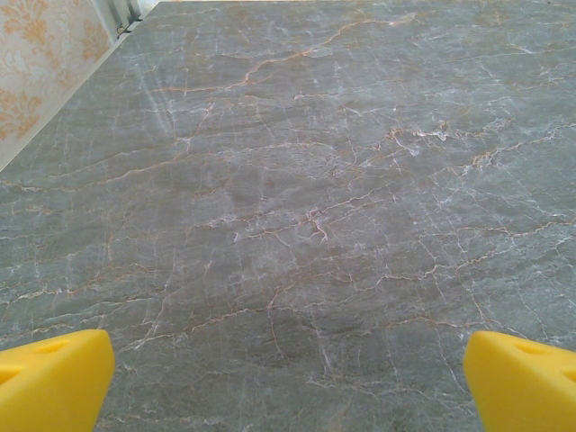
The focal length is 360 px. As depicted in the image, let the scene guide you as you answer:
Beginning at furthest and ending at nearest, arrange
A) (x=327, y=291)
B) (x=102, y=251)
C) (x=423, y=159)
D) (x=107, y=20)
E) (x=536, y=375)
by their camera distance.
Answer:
(x=107, y=20) → (x=423, y=159) → (x=102, y=251) → (x=327, y=291) → (x=536, y=375)

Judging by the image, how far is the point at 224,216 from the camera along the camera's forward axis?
0.679 ft

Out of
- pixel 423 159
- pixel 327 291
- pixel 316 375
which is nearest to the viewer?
pixel 316 375

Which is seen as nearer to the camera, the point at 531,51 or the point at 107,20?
the point at 531,51

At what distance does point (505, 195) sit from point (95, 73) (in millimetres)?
345

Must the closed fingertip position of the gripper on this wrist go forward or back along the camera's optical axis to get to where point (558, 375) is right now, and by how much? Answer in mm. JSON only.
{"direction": "back", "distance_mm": 27}

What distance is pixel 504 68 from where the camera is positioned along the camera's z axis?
0.276m

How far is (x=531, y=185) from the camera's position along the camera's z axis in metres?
0.203

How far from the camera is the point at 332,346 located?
0.157 meters

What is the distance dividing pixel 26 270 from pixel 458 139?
273 millimetres

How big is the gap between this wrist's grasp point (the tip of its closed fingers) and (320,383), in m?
0.066

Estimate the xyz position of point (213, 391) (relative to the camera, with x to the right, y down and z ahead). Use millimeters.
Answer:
(-29, 74, 149)

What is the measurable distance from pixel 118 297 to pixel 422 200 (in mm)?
173

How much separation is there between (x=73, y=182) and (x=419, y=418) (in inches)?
9.46

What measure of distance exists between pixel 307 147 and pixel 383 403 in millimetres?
158

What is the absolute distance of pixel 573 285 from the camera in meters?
0.164

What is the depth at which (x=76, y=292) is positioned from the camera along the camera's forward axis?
0.184m

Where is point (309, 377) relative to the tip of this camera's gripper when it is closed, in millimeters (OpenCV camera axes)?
(10, 33, 56)

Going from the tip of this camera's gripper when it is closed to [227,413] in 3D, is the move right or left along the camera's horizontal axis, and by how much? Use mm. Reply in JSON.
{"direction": "left", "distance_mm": 24}

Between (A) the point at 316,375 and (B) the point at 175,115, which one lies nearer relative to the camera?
(A) the point at 316,375

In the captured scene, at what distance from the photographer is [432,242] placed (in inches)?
7.28

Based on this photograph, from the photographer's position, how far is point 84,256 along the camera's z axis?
0.197 metres

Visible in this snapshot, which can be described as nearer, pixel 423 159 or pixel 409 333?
pixel 409 333

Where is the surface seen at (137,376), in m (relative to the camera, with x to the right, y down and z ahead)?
(-0.065, 0.071, 0.155)

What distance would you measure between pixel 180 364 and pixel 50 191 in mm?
155

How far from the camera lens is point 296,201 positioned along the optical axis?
0.687ft

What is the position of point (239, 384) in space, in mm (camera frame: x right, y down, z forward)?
(-19, 71, 150)
